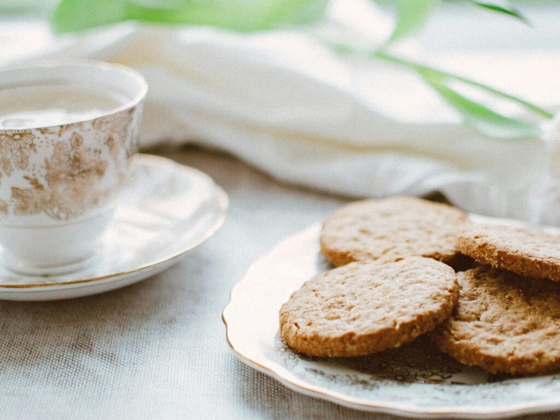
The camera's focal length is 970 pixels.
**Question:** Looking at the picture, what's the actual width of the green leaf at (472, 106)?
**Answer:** Around 2.2cm

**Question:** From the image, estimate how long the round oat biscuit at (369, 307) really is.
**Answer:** Around 7.0cm

